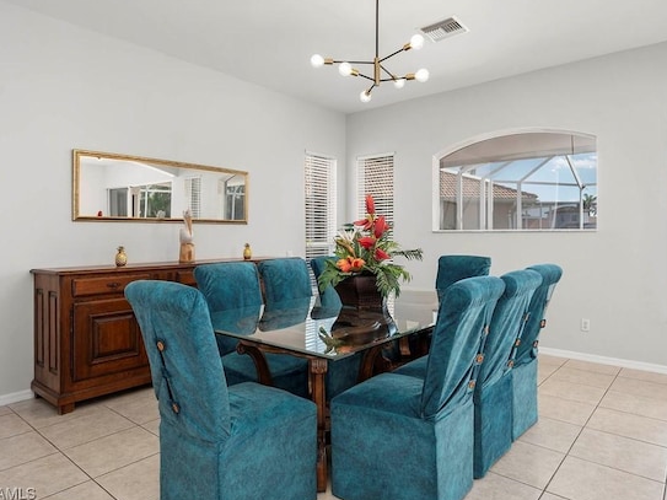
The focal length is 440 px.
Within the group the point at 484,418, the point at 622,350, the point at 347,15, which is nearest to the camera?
the point at 484,418

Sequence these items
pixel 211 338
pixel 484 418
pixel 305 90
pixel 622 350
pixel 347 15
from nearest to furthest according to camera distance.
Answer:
pixel 211 338 → pixel 484 418 → pixel 347 15 → pixel 622 350 → pixel 305 90

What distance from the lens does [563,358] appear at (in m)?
4.51

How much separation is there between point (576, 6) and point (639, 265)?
240 cm

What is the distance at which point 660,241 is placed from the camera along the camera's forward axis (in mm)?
3951

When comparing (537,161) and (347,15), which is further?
(537,161)

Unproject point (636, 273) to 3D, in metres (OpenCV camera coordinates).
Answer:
(2.89, 0.22, 4.08)

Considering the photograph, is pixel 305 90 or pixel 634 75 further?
pixel 305 90

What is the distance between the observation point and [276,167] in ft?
17.8

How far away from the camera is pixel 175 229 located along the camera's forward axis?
4.37 meters

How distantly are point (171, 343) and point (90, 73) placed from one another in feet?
10.4

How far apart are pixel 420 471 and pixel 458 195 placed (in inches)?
163

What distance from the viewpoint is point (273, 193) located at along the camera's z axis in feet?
17.6

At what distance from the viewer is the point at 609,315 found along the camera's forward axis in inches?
167

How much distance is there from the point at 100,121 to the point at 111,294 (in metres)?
1.56

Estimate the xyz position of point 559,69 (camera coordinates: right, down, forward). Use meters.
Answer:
(2.37, -1.89, 4.49)

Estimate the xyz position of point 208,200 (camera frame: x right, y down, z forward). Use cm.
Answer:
(-132, -52, 464)

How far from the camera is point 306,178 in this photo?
5.89 metres

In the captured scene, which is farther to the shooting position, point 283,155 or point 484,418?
point 283,155

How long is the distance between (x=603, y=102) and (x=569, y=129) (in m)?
0.38

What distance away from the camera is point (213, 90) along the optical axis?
15.4 ft

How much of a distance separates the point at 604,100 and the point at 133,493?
499 centimetres

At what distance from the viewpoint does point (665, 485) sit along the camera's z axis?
85.9 inches
